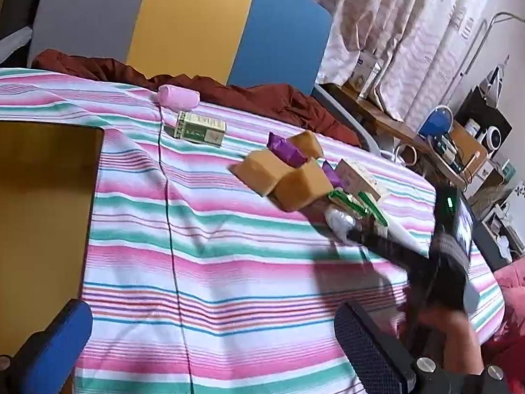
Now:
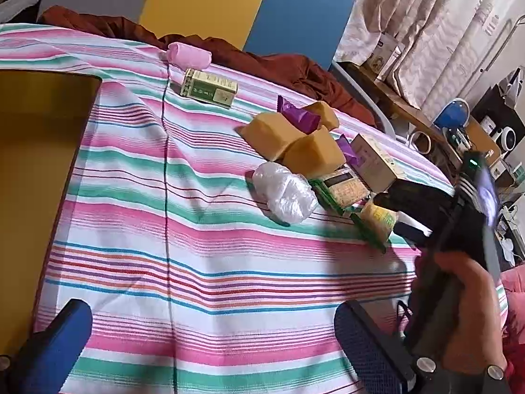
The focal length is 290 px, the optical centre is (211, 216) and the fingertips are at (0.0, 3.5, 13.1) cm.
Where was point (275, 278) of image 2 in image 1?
[273, 301]
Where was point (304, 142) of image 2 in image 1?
[293, 176]
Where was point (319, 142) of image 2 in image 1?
[308, 174]
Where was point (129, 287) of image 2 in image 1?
[146, 317]
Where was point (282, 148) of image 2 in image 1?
[272, 183]
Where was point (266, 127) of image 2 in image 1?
[257, 165]
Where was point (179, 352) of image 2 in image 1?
[194, 370]
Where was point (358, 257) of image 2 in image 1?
[349, 275]
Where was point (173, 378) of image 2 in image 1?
[190, 391]
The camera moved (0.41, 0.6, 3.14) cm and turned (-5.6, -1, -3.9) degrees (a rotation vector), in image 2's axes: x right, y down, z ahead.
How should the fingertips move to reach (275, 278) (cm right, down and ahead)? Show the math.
In image 1: (273, 301)
Lens distortion: small
Without the rotation = (273, 301) rotated by (5.6, 1, 3.9) degrees = (272, 275)
Disparity in x = 272 - 275 = -3 px, too small to triangulate
Depth by eye: about 23.2 cm
Right of the camera: about 5.3 cm
Down from the camera: about 5.2 cm
Offset = (right, down, depth) - fingertips = (5.3, 5.2, 23.2) - (0.0, 3.5, 13.1) = (5.3, 1.7, 10.1) cm
Between the fingers? no
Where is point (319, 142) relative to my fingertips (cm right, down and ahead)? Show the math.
In image 1: (308, 174)
Lens distortion: small
Without the rotation = (308, 174) rotated by (5.6, 1, 3.9) degrees = (319, 151)
Disparity in y = 151 - 142 = 9 px, too small to triangulate
Depth by eye: about 30.3 cm
Right of the camera: about 12.1 cm
Down from the camera: about -8.4 cm
Offset = (right, down, depth) - fingertips = (12.1, -8.4, 30.3) - (0.0, 3.5, 13.1) = (12.1, -11.9, 17.2) cm
Between the fingers? no
